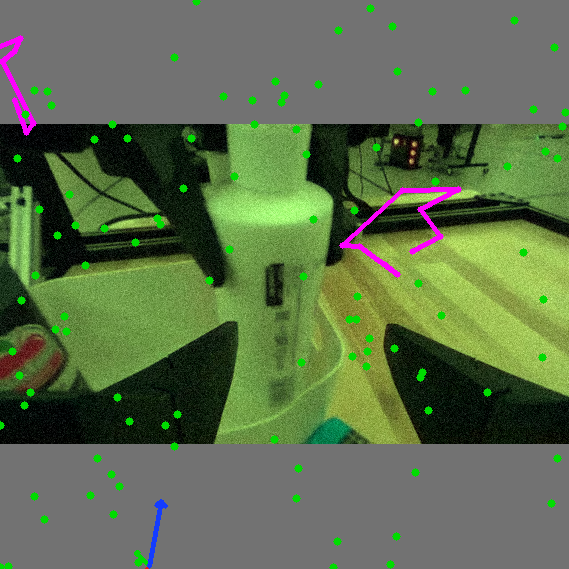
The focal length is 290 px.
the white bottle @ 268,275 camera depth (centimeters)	10.5
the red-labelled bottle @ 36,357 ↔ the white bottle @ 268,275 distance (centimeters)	10.7
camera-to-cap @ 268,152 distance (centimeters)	9.3
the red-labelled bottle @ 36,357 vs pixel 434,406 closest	pixel 434,406
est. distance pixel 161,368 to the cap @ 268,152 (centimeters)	7.1
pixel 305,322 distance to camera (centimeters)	12.7
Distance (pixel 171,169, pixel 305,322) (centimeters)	7.9
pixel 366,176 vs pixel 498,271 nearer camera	pixel 498,271
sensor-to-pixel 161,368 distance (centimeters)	6.8
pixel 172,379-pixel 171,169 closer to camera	pixel 172,379
